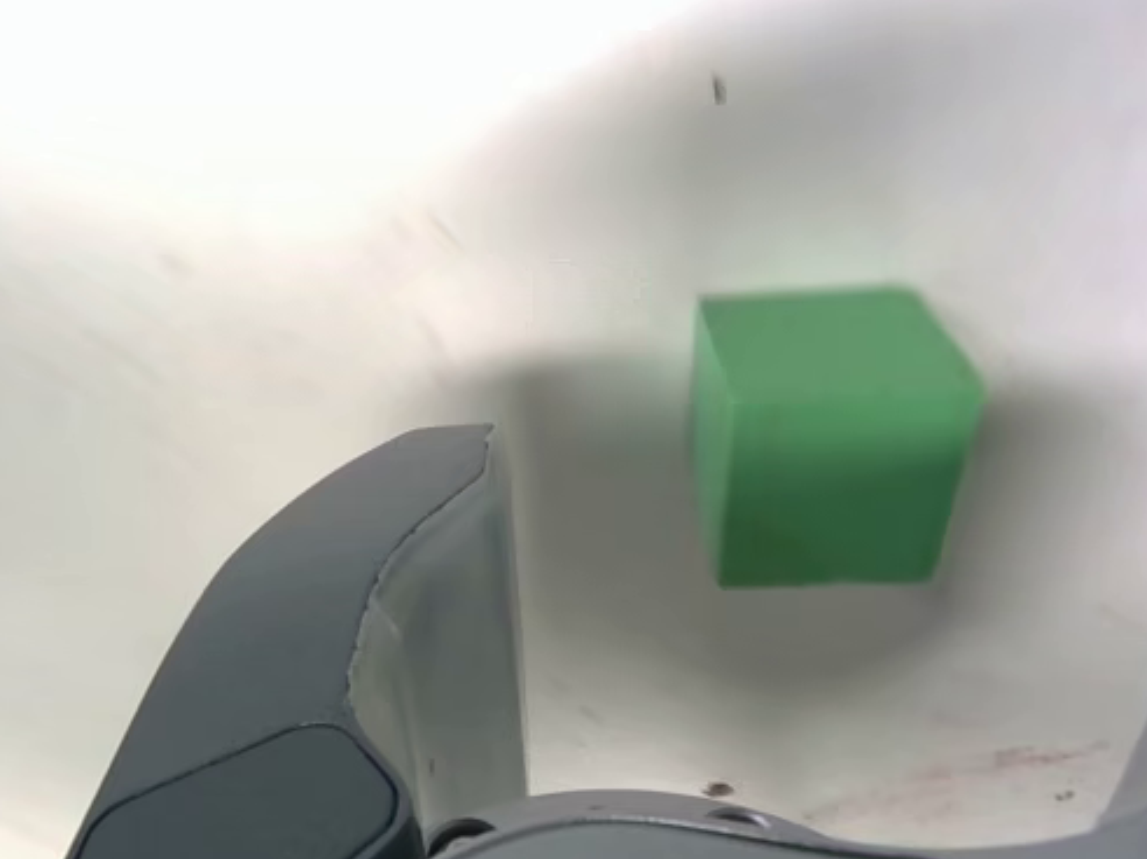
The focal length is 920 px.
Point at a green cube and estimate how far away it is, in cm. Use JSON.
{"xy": [837, 400], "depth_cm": 14.1}
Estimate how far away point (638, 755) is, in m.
0.252
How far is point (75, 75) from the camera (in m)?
0.155
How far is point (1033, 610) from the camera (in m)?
0.213
